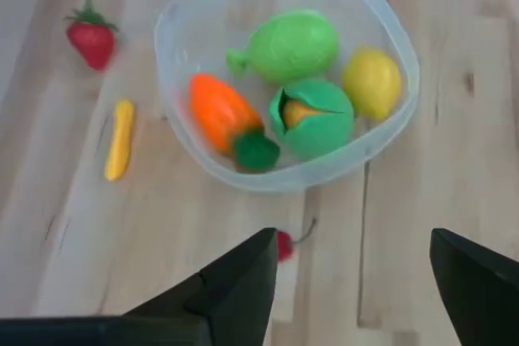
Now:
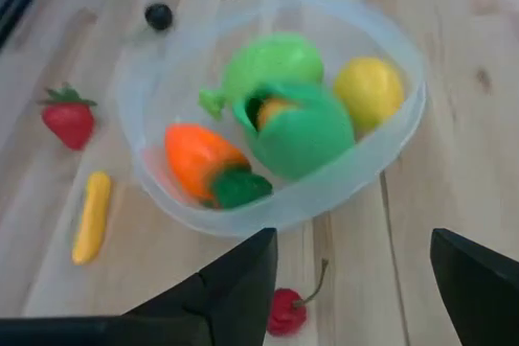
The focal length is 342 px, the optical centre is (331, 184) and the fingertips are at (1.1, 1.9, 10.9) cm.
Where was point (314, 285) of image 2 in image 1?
[301, 233]
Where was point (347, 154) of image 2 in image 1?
[346, 146]
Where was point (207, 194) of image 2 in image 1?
[228, 150]
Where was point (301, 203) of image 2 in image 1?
[303, 177]
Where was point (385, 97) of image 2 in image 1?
[385, 94]
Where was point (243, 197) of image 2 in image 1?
[258, 160]
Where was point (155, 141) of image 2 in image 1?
[181, 85]
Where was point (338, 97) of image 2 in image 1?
[345, 83]
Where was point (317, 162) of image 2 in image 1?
[323, 150]
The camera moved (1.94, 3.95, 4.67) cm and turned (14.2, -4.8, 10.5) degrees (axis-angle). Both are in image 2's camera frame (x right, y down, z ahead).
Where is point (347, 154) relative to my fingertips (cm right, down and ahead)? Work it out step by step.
Match in image 1: (346, 146)
Lens distortion: small
Corrected for the turn = (346, 146) rotated by (-14.2, 4.8, -10.5) degrees = (375, 226)
Shift in y = 226 - 154 = 72 px
Pixels from centre = 226 - 184 = 42 px
Depth = (focal length * move down - pixels from centre * move ahead) / shift = (342 * 3.95 - 42 * 4.67) / 72 = (1350.9 - 196.14) / 72 = 1154.76 / 72 = 16.0 cm
Right of the camera = (x - centre x) * depth / focal length = (347 - 331) * 16.0 / 342 = 0.7 cm
Down from the camera = (y - centre y) * depth / focal length = (154 - 184) * 16.0 / 342 = -1.4 cm
Offset = (right, down, depth) - fingertips = (0.7, -1.4, 16.0) - (1.1, 1.9, 10.9) = (-0.4, -3.3, 5.1) cm
Would the fingertips close on that exact spot? no
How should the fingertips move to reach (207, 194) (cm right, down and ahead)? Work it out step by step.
Match in image 1: (228, 150)
Lens distortion: small
Corrected for the turn = (228, 150) rotated by (-14.2, 4.8, -10.5) degrees = (261, 251)
Shift in y = 251 - 194 = 57 px
Pixels from centre = 251 - 184 = 67 px
Depth = (focal length * move down - pixels from centre * move ahead) / shift = (342 * 3.95 - 67 * 4.67) / 57 = (1350.9 - 312.89) / 57 = 1038.01 / 57 = 18.2 cm
Right of the camera = (x - centre x) * depth / focal length = (207 - 331) * 18.2 / 342 = -6.6 cm
Down from the camera = (y - centre y) * depth / focal length = (194 - 184) * 18.2 / 342 = 0.5 cm
Offset = (right, down, depth) - fingertips = (-6.6, 0.5, 18.2) - (1.1, 1.9, 10.9) = (-7.7, -1.4, 7.3) cm
Would the fingertips close on that exact spot? no
